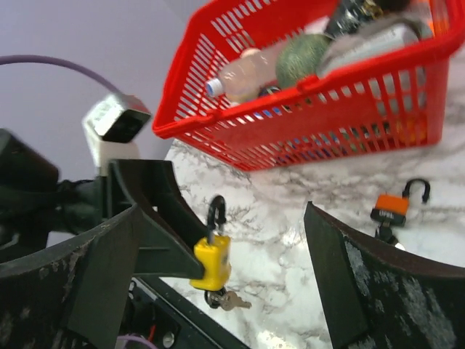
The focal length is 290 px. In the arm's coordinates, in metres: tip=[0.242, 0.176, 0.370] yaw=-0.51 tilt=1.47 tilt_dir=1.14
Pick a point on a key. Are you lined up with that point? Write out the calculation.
Key: pixel (231, 301)
Going straight down, the gripper lands at: (383, 303)
Gap right in the picture ≈ -0.086 m
Gap up in the picture ≈ -0.018 m
Picture right, in the arm's axes = (cos(yaw), sin(yaw)) = (cos(-0.51), sin(-0.51)) = (0.873, -0.488)
Picture up, in the arm's axes = (-sin(yaw), cos(yaw)) = (0.488, 0.873)
Move = gap right × picture right + gap up × picture up = -0.086 × (0.873, -0.488) + (-0.018) × (0.488, 0.873) = (-0.084, 0.026) m
New position = tip + move = (0.242, 0.176) + (-0.084, 0.026) = (0.158, 0.202) m
Length of the move = √((-0.084)² + 0.026²) = 0.088 m
Lined up (within 0.02 m)? 0.088 ≥ 0.02, so no
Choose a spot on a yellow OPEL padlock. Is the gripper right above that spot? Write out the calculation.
Yellow OPEL padlock: pixel (212, 247)
Going straight down, the gripper lands at: (383, 303)
Gap right in the picture ≈ -0.065 m
Gap up in the picture ≈ 0.013 m
Picture right, in the arm's axes = (cos(yaw), sin(yaw)) = (cos(-0.51), sin(-0.51)) = (0.873, -0.488)
Picture up, in the arm's axes = (-sin(yaw), cos(yaw)) = (0.488, 0.873)
Move = gap right × picture right + gap up × picture up = -0.065 × (0.873, -0.488) + 0.013 × (0.488, 0.873) = (-0.050, 0.043) m
New position = tip + move = (0.242, 0.176) + (-0.050, 0.043) = (0.192, 0.219) m
Length of the move = √((-0.050)² + 0.043²) = 0.066 m
Lined up (within 0.02 m)? 0.066 ≥ 0.02, so no
